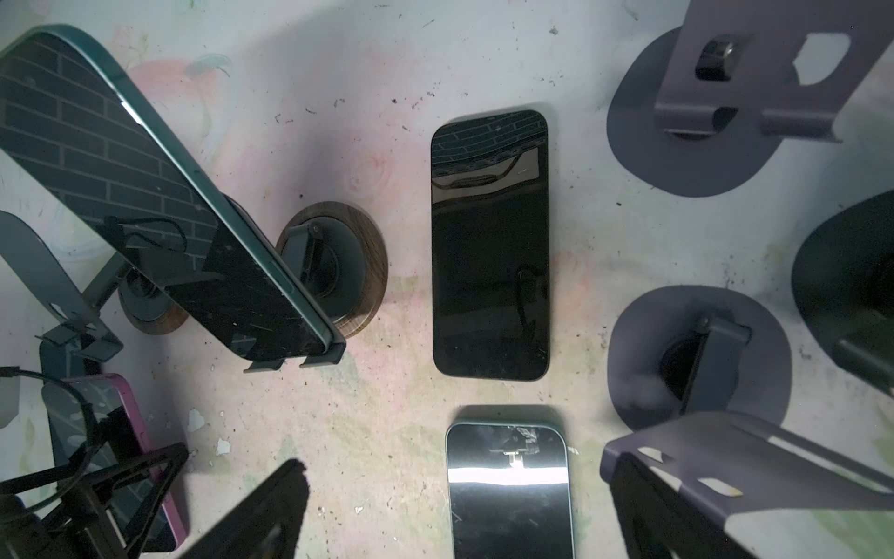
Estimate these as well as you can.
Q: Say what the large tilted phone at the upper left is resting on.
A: It is resting on a dark stand with a round, wood-rimmed base.
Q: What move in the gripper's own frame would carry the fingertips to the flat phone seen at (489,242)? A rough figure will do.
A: 2 cm to the right / 3 cm up / 12 cm forward.
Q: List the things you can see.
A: I can see phones, phone stands with round bases, a black cable, dark gripper fingers and a stained pale surface.
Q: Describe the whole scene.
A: Several phones and metal phone stands with round bases are arranged on a pale, paint-stained surface. Some phones lie flat, while a large one at the upper left leans on a stand. Dark gripper fingers show at the bottom edge, and small specks and flakes are scattered over the surface.
